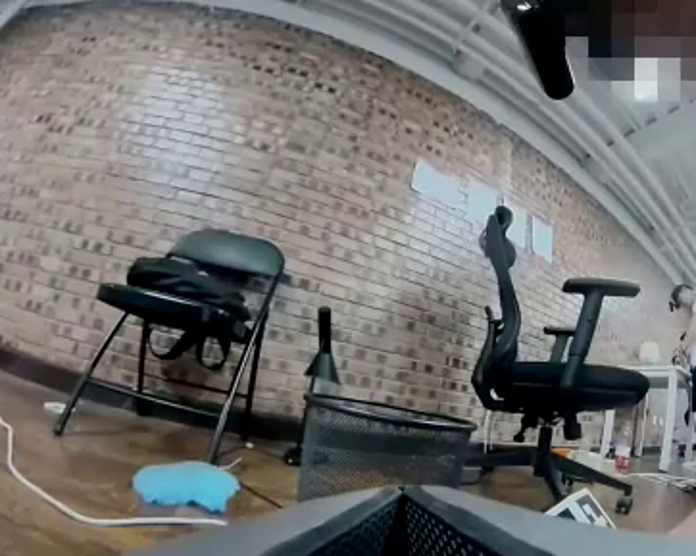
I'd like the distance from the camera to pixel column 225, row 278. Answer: approximately 1.20 m
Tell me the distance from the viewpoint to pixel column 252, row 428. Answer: approximately 1.03 m
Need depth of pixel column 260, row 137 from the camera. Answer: approximately 1.43 m
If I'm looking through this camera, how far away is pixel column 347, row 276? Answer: approximately 1.34 m
